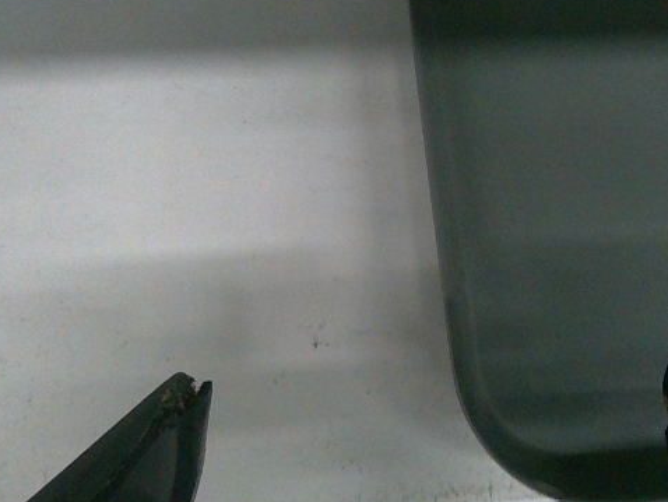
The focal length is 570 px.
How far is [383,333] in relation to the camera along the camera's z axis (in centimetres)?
15.4

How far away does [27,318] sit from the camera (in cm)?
15.9

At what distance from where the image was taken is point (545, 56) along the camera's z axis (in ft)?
0.521

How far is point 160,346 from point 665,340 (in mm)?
131

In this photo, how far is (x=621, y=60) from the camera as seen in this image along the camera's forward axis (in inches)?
6.25

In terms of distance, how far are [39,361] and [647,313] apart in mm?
162

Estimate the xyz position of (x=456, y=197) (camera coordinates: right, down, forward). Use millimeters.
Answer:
(32, -14, 145)

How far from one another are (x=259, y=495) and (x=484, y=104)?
120 mm

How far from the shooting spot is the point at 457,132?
0.493 ft

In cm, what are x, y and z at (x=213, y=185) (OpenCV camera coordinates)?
(-3.5, -1.9, 16.8)

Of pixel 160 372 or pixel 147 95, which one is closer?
pixel 160 372

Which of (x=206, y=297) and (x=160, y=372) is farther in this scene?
(x=206, y=297)

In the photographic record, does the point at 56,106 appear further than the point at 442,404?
Yes

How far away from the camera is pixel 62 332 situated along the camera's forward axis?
6.20 inches

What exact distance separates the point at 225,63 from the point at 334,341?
9.4 cm

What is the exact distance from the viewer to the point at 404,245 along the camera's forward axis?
0.162m

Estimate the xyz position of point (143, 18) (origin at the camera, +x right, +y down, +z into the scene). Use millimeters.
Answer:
(-61, -74, 186)

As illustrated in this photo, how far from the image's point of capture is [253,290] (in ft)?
0.516

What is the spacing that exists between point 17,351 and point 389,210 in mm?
109

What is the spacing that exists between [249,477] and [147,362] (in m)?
0.040

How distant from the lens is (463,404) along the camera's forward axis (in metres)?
0.129
